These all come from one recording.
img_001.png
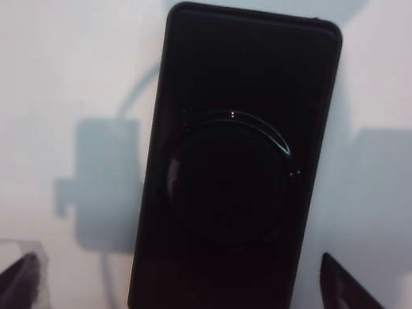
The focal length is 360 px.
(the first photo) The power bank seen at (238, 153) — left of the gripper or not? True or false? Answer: false
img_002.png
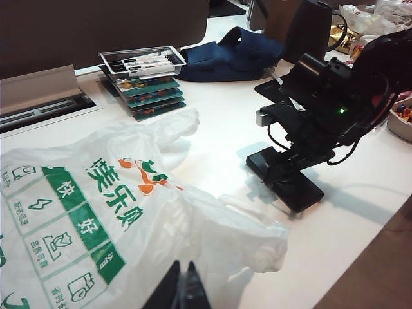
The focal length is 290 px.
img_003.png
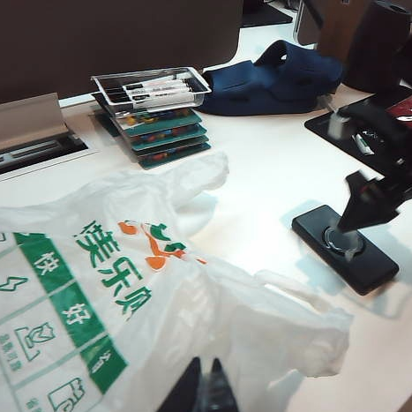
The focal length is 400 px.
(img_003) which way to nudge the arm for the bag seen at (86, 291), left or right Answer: Easy: left.
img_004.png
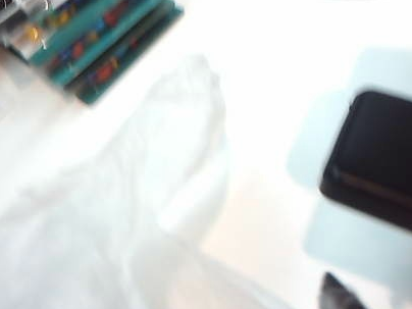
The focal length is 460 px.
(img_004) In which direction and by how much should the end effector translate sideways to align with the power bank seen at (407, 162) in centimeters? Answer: 9 centimeters to the right.
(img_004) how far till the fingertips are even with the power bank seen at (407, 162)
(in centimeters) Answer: About 8 centimeters along the axis.
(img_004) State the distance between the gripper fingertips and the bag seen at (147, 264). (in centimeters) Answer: I estimate 21 centimeters.
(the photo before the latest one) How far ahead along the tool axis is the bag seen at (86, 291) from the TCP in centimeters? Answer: Around 17 centimeters to go.
